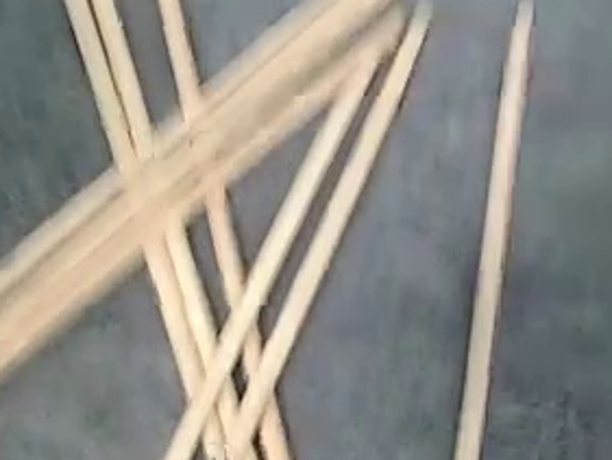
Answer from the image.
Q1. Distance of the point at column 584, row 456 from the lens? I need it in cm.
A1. 24.4 cm.

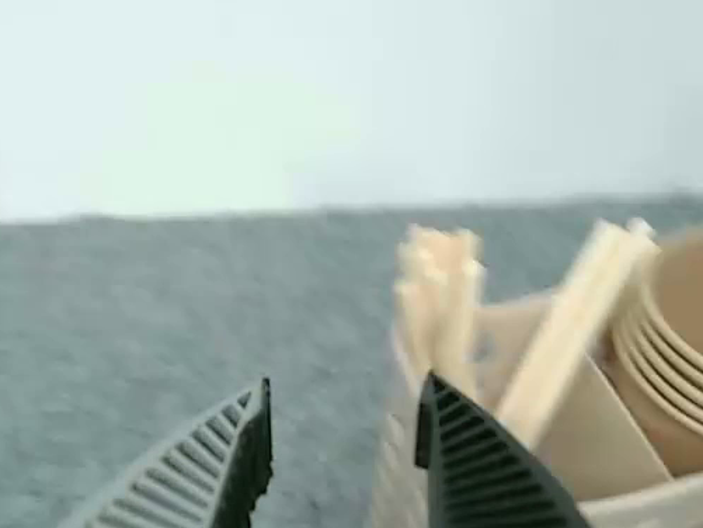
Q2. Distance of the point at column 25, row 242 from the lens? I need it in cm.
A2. 37.4 cm.

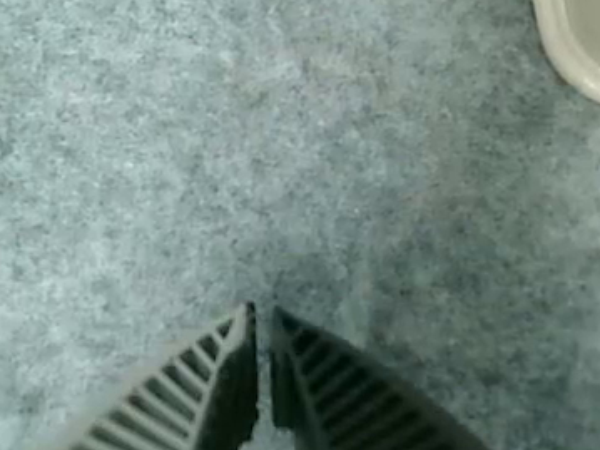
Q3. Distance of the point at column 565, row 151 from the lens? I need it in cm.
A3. 15.0 cm.

